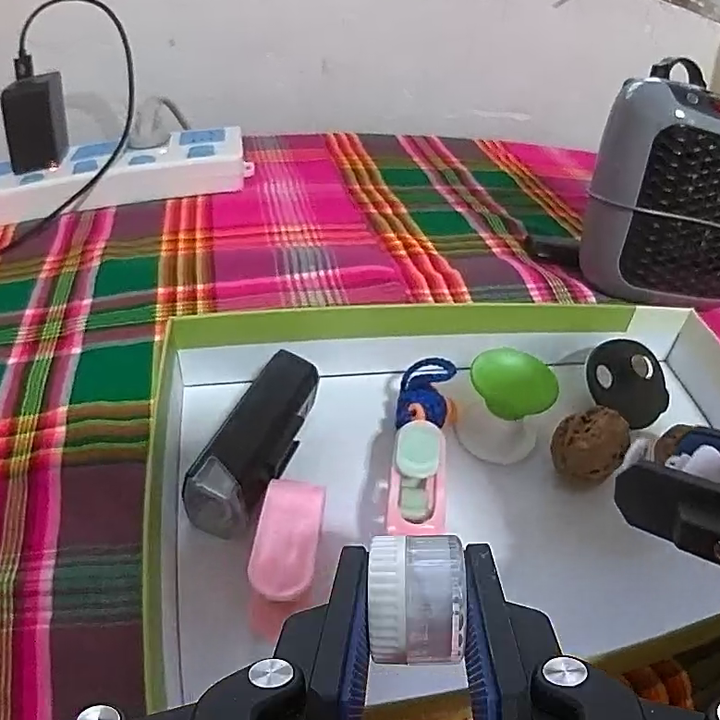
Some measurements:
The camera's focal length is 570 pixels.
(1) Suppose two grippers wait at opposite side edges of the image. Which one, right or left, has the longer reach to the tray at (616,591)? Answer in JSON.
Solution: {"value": "left"}
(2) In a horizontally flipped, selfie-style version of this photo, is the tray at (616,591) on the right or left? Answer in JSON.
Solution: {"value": "left"}
